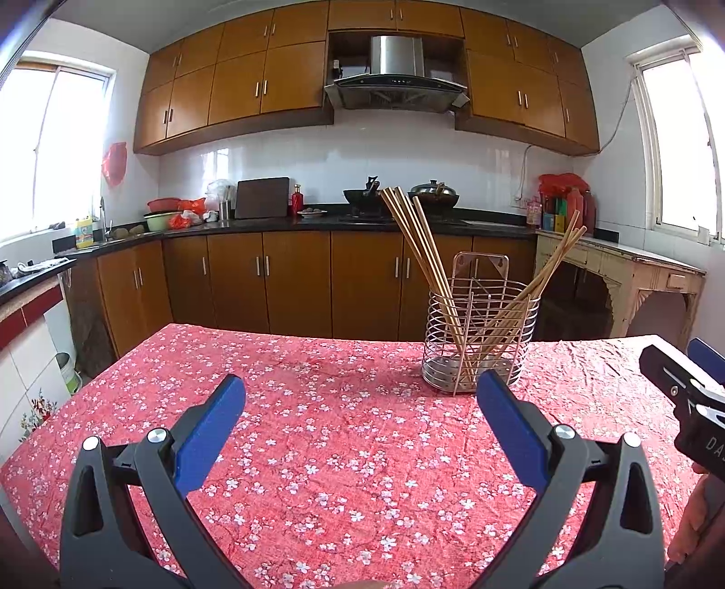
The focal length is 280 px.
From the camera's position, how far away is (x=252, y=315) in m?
1.574

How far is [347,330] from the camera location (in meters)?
1.577

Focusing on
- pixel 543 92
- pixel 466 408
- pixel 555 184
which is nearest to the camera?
pixel 466 408

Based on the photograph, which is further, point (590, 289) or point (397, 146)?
point (397, 146)

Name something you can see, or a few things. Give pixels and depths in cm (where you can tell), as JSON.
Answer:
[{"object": "red floral tablecloth", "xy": [340, 431], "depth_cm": 26.9}, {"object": "wire utensil holder", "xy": [480, 338]}]

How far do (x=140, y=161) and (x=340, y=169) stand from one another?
1740 mm

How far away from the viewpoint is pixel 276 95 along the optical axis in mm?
1356

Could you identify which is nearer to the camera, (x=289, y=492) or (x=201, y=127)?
(x=289, y=492)

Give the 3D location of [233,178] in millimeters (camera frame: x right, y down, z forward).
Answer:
(-994, -898, 1878)

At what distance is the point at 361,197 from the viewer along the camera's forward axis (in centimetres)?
150.4

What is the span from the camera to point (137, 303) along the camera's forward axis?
125.3 centimetres

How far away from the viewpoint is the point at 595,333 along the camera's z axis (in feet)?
3.418

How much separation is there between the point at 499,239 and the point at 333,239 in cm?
89.4

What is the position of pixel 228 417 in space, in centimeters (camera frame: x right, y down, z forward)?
(-4.9, 4.5, 8.7)

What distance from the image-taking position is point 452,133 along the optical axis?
171.2cm

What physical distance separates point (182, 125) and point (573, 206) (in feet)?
9.146

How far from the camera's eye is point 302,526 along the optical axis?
15.7 centimetres

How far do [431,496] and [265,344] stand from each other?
13.91 inches
